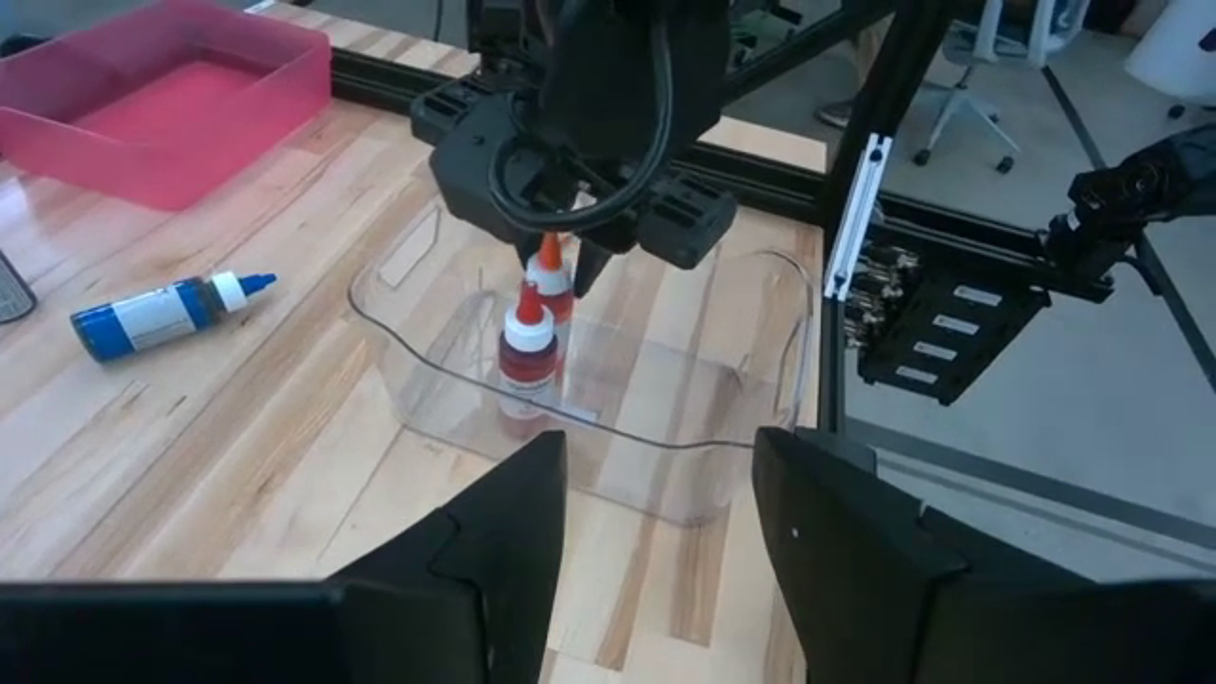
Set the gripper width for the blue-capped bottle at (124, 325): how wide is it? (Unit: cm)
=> roughly 3.4 centimetres
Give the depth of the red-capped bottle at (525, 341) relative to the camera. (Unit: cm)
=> Its depth is about 34.4 centimetres.
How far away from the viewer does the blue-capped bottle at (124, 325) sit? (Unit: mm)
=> Around 392 millimetres.
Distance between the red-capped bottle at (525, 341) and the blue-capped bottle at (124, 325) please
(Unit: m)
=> I get 0.270 metres.
